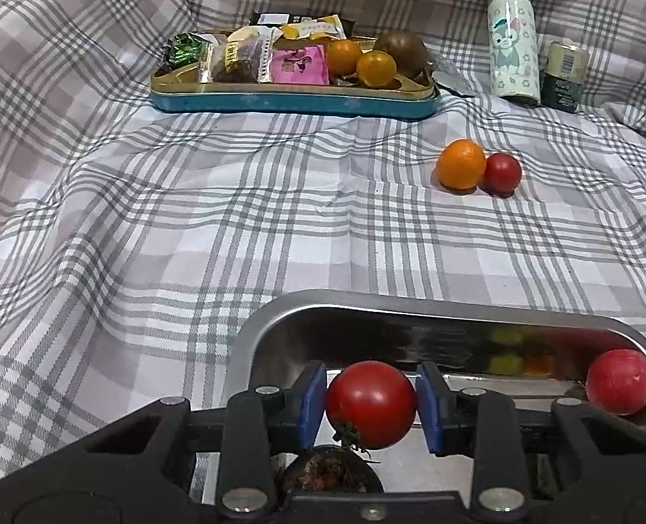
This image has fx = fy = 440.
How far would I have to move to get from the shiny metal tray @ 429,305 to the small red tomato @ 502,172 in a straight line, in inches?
Roughly 6in.
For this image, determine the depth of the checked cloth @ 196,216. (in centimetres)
That's 29cm.
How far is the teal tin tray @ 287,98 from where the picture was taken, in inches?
16in.
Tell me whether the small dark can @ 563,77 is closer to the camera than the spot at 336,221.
No
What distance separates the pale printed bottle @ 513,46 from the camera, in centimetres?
46cm from the camera.
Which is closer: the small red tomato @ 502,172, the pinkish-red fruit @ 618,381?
The pinkish-red fruit is nearer the lens.
